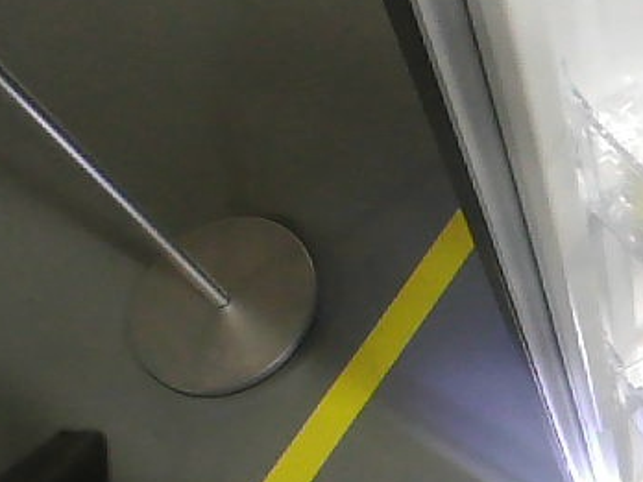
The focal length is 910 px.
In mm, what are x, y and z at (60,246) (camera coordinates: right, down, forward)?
(-404, 10, 1474)

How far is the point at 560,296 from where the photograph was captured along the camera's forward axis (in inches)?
18.15

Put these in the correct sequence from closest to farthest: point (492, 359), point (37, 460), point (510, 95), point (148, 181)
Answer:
point (37, 460), point (510, 95), point (492, 359), point (148, 181)

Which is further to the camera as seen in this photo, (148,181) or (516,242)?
(148,181)

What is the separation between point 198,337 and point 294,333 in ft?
0.462

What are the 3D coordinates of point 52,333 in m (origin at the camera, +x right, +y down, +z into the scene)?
(-0.391, 0.137, 1.385)

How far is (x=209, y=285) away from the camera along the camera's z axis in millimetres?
1251

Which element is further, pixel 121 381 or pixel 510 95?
pixel 121 381

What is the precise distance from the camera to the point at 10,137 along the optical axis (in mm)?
1653

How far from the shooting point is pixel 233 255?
1323 millimetres

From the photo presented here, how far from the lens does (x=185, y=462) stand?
120.6 cm

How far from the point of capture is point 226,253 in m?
1.329

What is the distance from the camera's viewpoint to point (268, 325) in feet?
4.091

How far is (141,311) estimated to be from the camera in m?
1.330

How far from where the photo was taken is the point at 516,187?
0.456m

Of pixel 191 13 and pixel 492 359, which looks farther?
pixel 191 13

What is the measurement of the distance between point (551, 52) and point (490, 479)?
0.797 meters

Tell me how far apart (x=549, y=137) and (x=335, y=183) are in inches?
37.72

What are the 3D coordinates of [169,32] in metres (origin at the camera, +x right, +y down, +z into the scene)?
(-0.263, -0.365, 1.654)

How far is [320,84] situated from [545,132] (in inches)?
43.15

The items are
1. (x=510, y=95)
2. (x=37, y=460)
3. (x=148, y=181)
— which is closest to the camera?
(x=37, y=460)

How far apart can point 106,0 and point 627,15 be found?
1521 mm

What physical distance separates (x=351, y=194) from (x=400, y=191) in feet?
0.237
